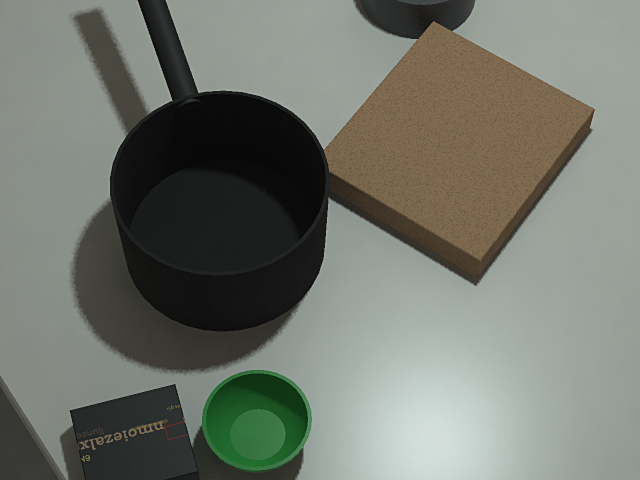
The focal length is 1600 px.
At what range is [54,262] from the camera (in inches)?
51.26

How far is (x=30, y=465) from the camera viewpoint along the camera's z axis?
208.5cm

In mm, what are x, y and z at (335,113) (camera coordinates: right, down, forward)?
(13, -109, 1381)

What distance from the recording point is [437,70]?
4.496 ft

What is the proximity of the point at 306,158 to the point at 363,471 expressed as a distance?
0.26 meters

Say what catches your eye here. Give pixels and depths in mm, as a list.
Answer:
- pot (218, 199): 1330 mm
- box (455, 147): 1330 mm

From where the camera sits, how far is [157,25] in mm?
1293

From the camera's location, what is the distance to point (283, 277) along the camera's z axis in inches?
48.25

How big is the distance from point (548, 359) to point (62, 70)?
495 mm

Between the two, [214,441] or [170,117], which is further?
[170,117]

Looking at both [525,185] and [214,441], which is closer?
[214,441]

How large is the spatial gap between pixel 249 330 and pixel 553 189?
0.29 metres

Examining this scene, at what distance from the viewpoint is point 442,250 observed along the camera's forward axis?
1299 millimetres

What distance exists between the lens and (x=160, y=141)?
1.30m

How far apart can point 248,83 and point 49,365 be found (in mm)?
314

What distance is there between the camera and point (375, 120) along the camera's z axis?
1343mm

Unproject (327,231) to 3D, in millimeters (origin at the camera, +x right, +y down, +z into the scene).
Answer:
(6, -7, 1319)
